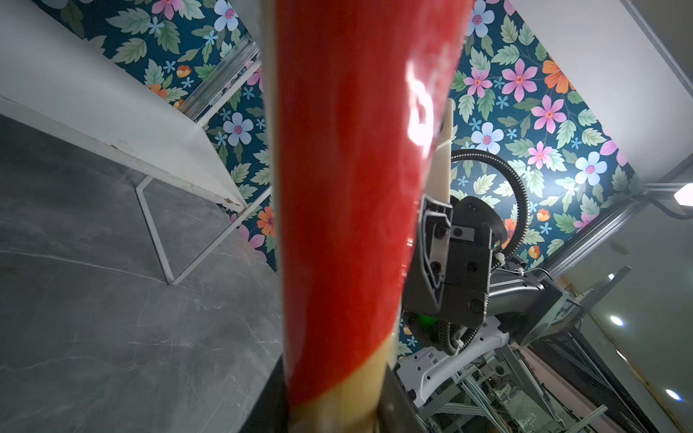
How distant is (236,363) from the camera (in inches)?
14.43

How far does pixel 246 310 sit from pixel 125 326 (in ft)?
0.703

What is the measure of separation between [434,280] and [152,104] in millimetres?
395

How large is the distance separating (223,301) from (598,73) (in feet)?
3.502

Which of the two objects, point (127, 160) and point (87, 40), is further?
point (87, 40)

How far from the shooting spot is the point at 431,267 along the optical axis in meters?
0.138

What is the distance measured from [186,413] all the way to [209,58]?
70.6cm

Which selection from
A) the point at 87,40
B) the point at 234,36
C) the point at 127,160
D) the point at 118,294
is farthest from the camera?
the point at 234,36

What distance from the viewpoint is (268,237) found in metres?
0.750

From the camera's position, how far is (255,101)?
698 millimetres

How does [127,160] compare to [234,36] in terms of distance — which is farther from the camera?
[234,36]

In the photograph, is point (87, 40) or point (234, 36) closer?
point (87, 40)

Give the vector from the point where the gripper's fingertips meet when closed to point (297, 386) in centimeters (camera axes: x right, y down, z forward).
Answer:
(-0.8, -1.3, -3.6)

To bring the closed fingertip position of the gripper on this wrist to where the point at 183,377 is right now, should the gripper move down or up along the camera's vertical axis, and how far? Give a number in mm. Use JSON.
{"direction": "down", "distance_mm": 127}

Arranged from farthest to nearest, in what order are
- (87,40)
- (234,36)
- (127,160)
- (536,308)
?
(234,36), (87,40), (536,308), (127,160)

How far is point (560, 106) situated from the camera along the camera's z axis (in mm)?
666

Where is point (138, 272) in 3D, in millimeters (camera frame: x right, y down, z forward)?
(-270, 69, 335)

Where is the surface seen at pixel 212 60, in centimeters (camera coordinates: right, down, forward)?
(-31.6, -39.2, 63.5)

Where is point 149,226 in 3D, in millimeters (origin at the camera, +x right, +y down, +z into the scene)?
(-310, 12, 409)

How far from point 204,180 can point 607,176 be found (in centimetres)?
101.9

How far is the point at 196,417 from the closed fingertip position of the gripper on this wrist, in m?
0.283

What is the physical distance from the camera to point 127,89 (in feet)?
0.959

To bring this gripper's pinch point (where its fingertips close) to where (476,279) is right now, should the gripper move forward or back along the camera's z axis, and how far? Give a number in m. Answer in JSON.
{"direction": "forward", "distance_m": 0.060}

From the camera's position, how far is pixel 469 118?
0.679 metres

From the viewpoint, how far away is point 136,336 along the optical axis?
0.277 metres

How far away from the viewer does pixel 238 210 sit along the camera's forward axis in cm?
33.9

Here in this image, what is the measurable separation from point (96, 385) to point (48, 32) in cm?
31.9
